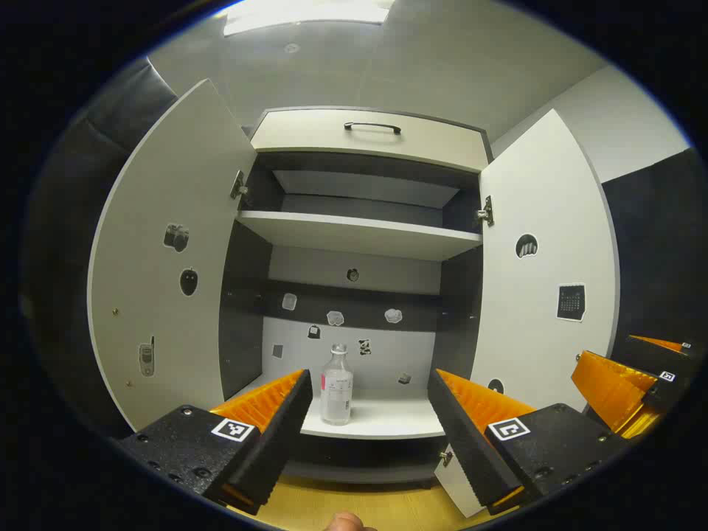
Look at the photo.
estimated 3D distance, the bottle @ (336, 386) to the cabinet @ (372, 221): 32.0 centimeters
the cabinet @ (372, 221) distance from viewpoint: 38.8 centimeters
the bottle @ (336, 386) distance from lens: 34.6 centimeters
the spot at pixel (442, 242) z distance from camera: 42.2 centimeters
the spot at pixel (469, 100) depth (from camera): 96.4 centimeters
depth order the spot at pixel (293, 139) vs the spot at pixel (394, 400) - farther: the spot at pixel (394, 400)
shallower of the spot at pixel (251, 147) and the spot at pixel (495, 425): the spot at pixel (495, 425)
the spot at pixel (467, 436) distance to camera: 6.3 centimeters
